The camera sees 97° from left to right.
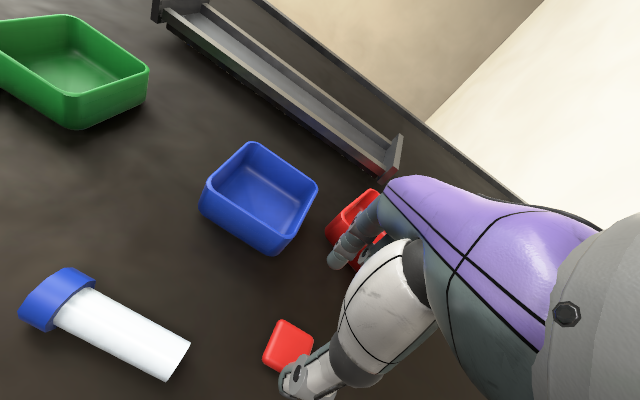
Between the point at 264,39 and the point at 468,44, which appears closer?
the point at 264,39

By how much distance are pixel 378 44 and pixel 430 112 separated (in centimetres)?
90.2

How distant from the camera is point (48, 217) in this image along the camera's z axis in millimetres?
167

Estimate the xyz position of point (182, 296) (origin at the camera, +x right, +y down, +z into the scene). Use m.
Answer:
(-0.087, 0.061, 0.179)

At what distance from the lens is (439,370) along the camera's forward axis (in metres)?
0.25

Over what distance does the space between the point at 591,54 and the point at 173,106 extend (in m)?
1.51

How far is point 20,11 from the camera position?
0.24 m

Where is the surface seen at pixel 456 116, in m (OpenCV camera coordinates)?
(0.906, -0.554, 1.887)

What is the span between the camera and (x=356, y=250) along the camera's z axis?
188mm

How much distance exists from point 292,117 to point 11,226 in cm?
25.7

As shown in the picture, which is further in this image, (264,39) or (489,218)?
(264,39)

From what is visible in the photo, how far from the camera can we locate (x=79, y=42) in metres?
0.24

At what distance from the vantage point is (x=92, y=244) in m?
0.17

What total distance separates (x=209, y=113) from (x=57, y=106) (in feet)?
0.40

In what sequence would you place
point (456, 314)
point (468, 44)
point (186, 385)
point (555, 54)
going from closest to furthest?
point (456, 314) < point (186, 385) < point (555, 54) < point (468, 44)

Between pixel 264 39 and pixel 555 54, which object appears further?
pixel 555 54

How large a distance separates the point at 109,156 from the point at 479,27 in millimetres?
3209

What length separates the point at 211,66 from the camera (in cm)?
34.2

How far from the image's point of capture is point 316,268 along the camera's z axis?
24.5cm

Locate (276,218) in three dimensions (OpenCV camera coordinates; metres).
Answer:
(-0.038, 0.016, 0.251)

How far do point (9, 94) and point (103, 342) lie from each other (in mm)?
192

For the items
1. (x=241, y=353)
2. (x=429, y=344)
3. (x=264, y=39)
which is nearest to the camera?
(x=241, y=353)

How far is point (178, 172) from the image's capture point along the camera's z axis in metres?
0.23
